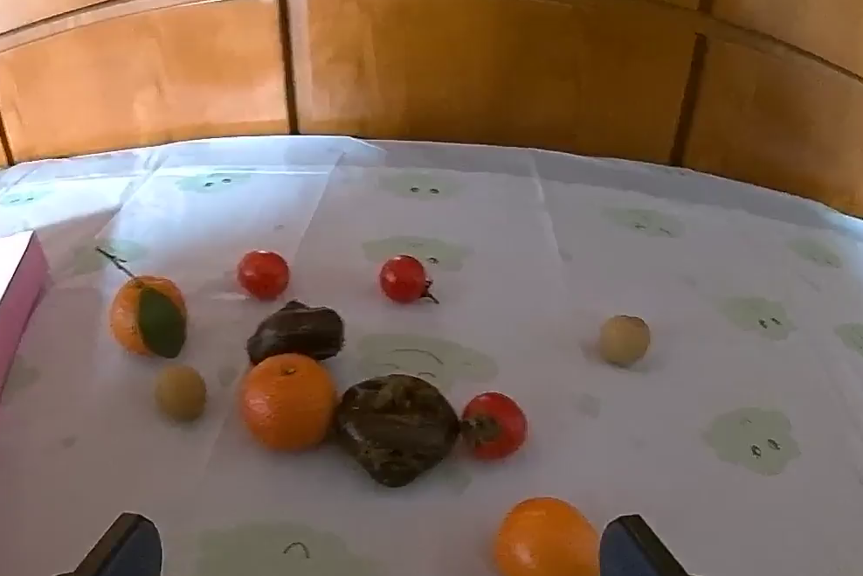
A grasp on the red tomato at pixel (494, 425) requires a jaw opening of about 0.026 m.
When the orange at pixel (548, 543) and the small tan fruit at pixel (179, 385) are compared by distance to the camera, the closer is the orange.
